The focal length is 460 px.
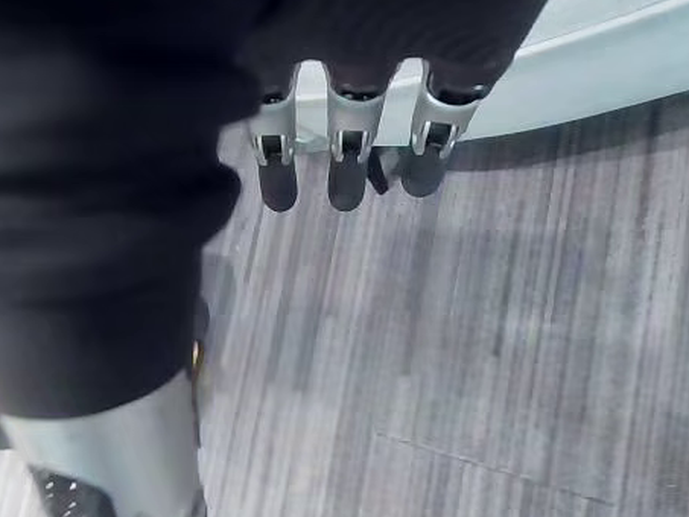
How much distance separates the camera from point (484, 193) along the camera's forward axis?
0.72m

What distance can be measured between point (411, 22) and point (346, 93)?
0.187 ft

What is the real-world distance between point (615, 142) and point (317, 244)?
1.538 ft

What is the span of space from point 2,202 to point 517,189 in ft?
2.34

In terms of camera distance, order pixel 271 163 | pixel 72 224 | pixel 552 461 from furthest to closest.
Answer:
pixel 552 461
pixel 271 163
pixel 72 224

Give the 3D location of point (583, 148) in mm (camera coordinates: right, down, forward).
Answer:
(310, -143, 665)

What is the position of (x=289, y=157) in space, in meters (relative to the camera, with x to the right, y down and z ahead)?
(-0.019, -0.033, 0.154)

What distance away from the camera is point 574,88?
1.250 ft

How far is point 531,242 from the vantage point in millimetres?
663

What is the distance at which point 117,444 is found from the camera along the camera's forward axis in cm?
5.2

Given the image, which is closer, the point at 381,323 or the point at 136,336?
the point at 136,336

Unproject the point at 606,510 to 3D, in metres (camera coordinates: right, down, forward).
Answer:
(0.292, 0.283, 0.525)

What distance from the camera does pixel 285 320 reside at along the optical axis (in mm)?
856

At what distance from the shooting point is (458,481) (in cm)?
61.1

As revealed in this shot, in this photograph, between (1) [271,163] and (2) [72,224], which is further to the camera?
(1) [271,163]

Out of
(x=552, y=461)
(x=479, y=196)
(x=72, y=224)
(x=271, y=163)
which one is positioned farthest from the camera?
(x=479, y=196)

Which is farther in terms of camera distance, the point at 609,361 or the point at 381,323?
the point at 381,323

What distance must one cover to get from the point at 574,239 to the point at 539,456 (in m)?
0.28

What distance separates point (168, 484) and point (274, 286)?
84.8 cm

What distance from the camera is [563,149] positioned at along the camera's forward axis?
2.225ft

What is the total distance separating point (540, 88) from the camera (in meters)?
0.38

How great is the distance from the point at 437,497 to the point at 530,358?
0.743ft

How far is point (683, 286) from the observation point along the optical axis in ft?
1.84
